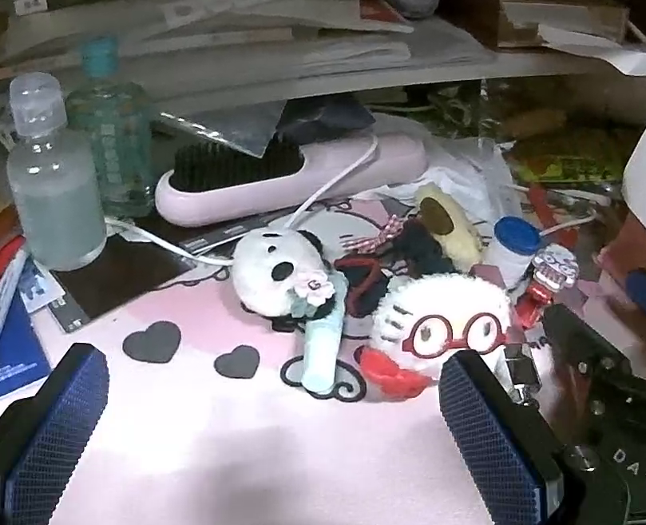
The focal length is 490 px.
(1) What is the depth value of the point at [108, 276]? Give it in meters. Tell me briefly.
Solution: The point at [108, 276] lies at roughly 0.252 meters from the camera.
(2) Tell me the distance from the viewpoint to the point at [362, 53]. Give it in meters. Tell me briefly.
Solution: The point at [362, 53] sits 0.323 meters from the camera.
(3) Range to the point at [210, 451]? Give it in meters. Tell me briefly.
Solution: The estimated depth of the point at [210, 451] from the camera is 0.192 meters.
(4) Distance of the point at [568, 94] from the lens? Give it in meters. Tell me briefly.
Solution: The point at [568, 94] lies at roughly 0.451 meters from the camera.
